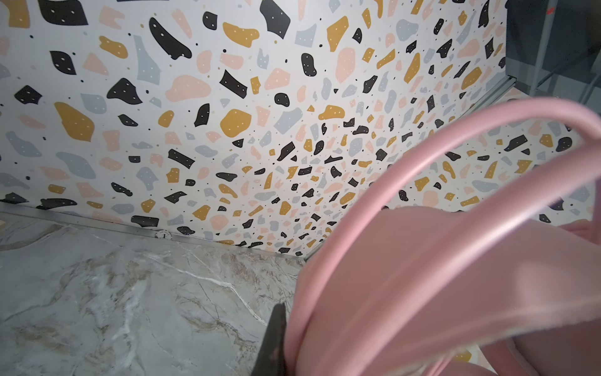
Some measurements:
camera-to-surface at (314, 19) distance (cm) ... 38.0
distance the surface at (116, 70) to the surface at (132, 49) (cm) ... 4.0
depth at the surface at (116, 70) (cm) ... 32.0
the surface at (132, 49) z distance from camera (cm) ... 31.2
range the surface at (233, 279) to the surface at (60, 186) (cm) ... 41.0
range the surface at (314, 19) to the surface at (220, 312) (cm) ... 61.2
